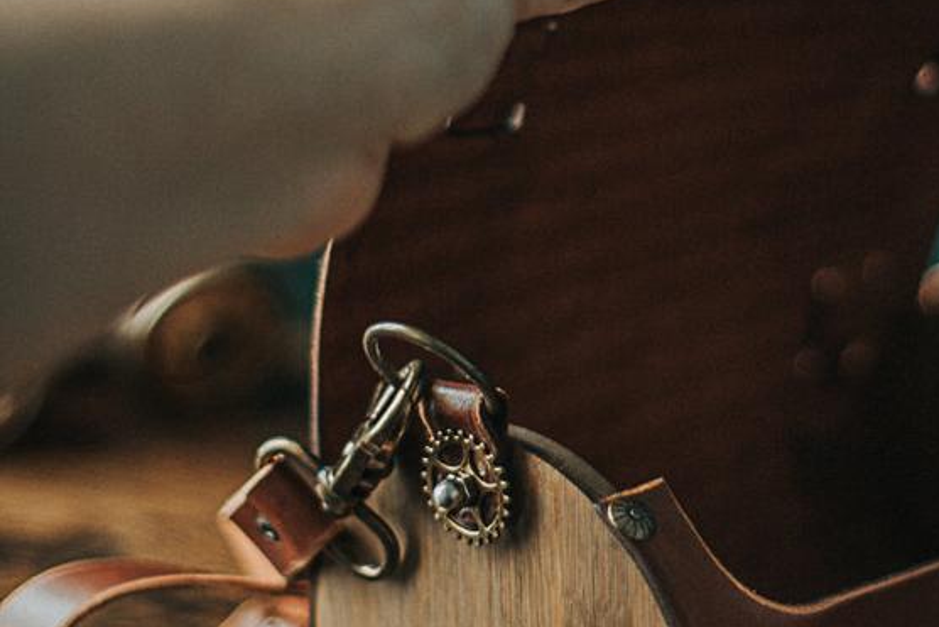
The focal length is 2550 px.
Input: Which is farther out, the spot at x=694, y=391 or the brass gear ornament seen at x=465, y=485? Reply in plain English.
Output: The more distant is the spot at x=694, y=391.
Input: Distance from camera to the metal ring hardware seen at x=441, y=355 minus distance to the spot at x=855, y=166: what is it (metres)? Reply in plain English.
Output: About -0.209 meters.
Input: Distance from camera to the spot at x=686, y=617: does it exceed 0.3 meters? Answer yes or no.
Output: Yes
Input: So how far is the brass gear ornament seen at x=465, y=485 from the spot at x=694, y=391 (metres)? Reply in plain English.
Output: My estimate is 0.177 meters.
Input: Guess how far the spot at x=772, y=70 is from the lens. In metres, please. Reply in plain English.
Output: About 0.690 meters from the camera.
